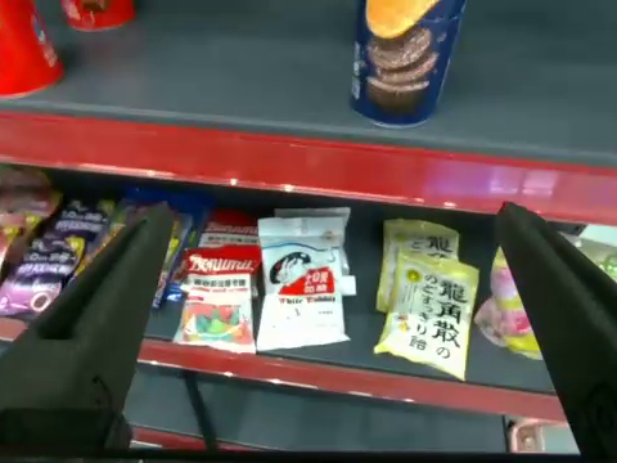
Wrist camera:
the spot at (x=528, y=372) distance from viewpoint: 626 mm
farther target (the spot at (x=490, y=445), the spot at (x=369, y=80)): the spot at (x=490, y=445)
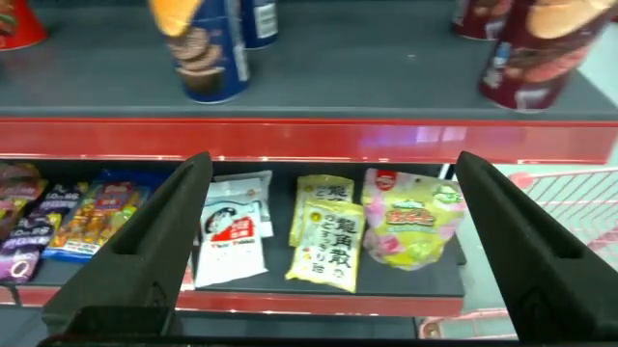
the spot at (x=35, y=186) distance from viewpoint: 785 mm
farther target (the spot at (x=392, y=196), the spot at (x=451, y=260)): the spot at (x=451, y=260)
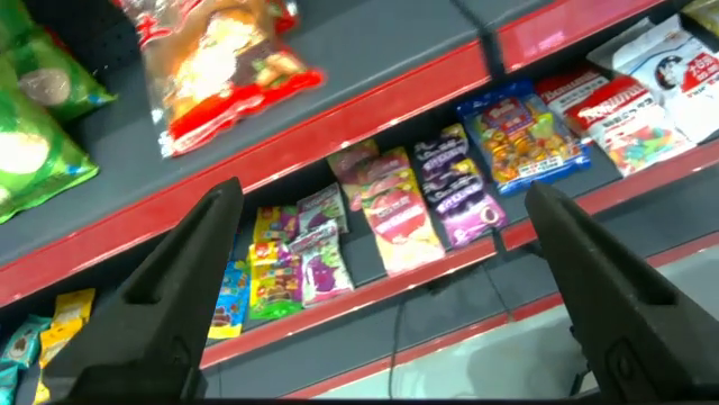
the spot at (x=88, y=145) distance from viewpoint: 481 mm
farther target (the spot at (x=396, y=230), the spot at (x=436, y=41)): the spot at (x=396, y=230)
